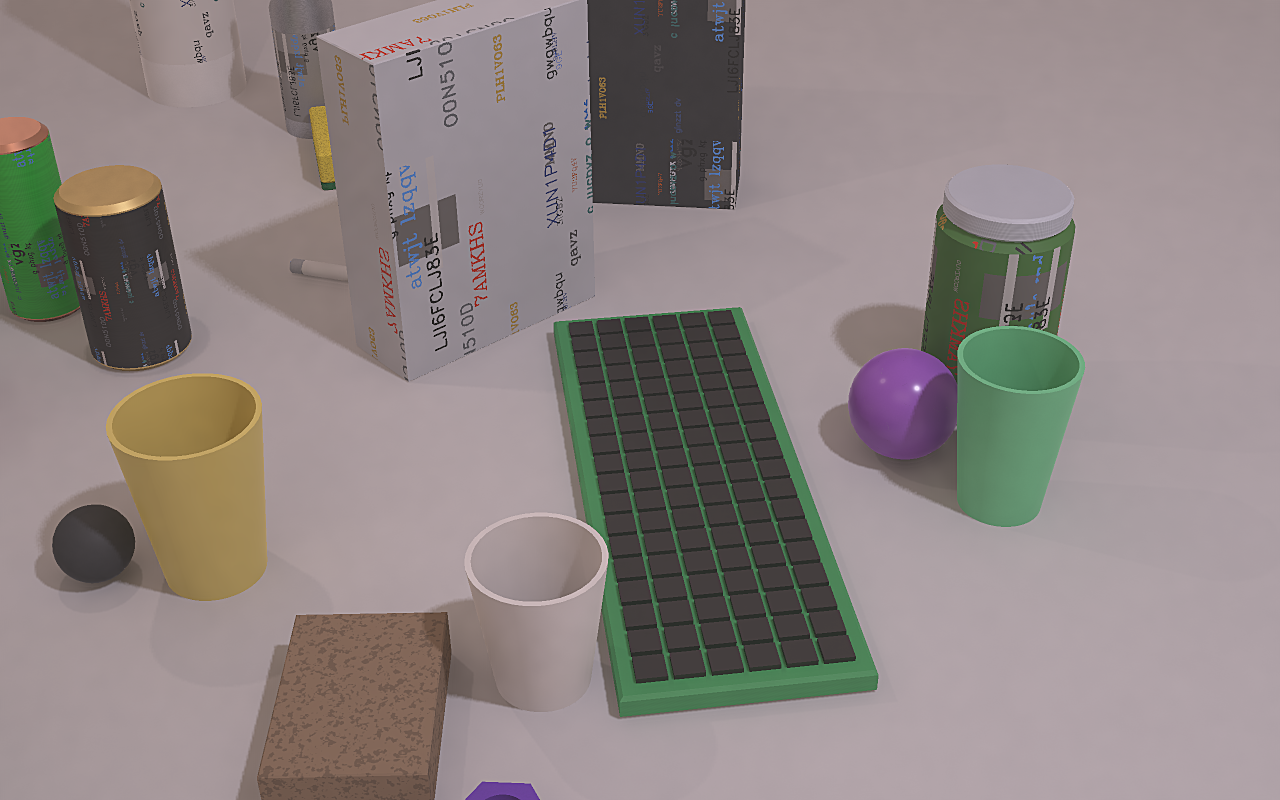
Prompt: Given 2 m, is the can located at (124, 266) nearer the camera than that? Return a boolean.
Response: True

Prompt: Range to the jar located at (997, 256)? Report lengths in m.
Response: Close to 0.892 m.

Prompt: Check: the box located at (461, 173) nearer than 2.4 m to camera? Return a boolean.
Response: True

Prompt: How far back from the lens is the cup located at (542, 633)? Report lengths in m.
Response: It's about 0.727 m away.

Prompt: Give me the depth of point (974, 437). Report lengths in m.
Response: Close to 0.856 m.

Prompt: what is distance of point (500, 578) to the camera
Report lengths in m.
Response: 0.774 m or so.

